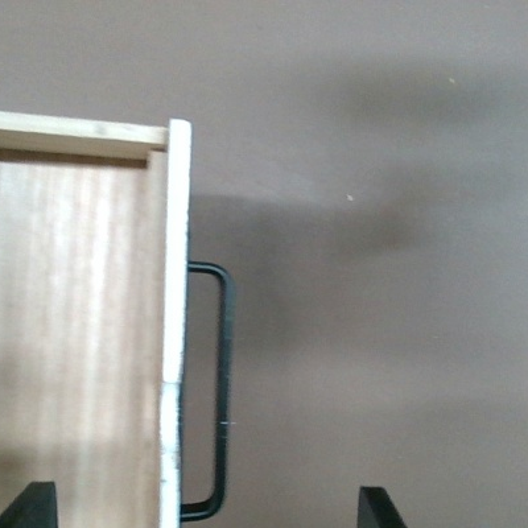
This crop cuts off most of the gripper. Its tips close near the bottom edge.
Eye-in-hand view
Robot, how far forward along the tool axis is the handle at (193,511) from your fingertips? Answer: about 19.4 centimetres
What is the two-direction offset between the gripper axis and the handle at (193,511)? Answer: 2.4 centimetres left, then 9.1 centimetres down
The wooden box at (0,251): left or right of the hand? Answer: left
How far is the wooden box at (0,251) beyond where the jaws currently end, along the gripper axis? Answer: about 12.1 centimetres
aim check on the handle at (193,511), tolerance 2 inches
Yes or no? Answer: no
